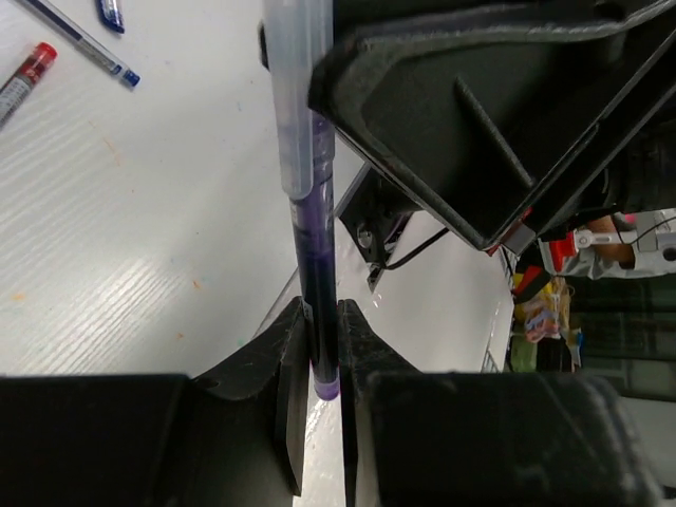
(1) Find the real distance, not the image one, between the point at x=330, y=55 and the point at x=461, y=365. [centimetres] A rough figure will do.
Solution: Roughly 71 centimetres
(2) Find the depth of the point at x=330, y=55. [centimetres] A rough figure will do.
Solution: Roughly 7 centimetres
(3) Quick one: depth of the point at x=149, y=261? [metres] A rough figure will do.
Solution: Roughly 0.27 metres
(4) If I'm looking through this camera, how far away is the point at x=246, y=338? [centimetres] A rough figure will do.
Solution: Roughly 33 centimetres
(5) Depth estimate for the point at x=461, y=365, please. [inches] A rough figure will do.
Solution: Roughly 28 inches
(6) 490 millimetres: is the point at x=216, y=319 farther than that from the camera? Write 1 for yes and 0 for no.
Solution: 0
